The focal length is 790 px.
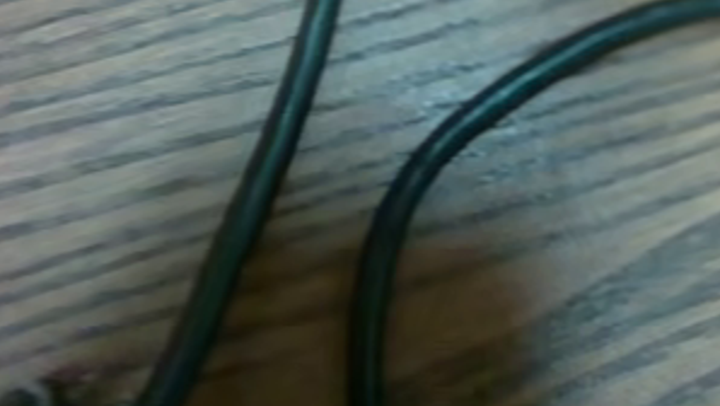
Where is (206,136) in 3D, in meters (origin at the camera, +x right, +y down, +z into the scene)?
(-0.020, -0.009, 0.106)

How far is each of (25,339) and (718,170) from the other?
0.094 metres

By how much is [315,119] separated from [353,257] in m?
0.019

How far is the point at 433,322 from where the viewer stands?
0.104 metres

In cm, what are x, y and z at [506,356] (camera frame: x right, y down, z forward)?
(2.0, 2.0, 10.4)

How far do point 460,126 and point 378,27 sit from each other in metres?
0.018

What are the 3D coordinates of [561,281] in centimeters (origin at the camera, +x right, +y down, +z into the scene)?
(2.7, 1.0, 10.4)

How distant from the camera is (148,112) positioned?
0.107 meters

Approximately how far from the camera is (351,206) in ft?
0.345

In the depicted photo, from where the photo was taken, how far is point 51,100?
0.107m

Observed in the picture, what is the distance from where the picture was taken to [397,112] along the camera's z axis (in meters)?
0.105

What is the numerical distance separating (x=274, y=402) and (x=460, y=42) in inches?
2.09

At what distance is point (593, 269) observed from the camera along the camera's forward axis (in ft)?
0.340

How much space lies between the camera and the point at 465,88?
10.5 centimetres

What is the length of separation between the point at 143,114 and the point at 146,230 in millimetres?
15

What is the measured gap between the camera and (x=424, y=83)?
105 mm

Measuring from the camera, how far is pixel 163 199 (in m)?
0.106

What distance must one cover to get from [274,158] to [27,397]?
41 millimetres
